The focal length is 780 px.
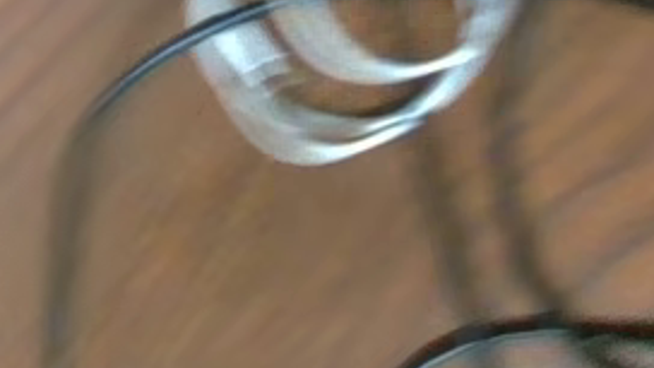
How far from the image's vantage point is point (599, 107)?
0.233 meters

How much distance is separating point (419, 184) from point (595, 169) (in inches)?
2.23

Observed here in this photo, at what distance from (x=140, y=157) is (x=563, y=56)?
155mm

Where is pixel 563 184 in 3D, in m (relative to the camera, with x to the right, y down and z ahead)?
(0.074, 0.000, 0.238)

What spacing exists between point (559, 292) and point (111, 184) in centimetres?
16.9

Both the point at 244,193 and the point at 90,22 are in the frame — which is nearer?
the point at 244,193

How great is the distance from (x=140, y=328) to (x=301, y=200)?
0.275 feet

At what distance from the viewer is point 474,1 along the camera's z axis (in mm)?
247

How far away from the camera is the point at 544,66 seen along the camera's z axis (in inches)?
9.44

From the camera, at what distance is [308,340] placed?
0.902 ft

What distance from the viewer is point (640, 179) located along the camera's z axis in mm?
229

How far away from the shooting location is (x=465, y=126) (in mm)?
250

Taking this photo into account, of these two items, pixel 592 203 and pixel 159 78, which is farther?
pixel 159 78

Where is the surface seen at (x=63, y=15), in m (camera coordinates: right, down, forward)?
(-0.095, -0.060, 0.308)

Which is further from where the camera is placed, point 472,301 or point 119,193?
point 119,193

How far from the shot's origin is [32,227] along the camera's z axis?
1.046 feet

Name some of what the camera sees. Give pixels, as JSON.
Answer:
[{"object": "white cord", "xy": [320, 133]}]

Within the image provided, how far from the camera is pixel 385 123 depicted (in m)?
0.260
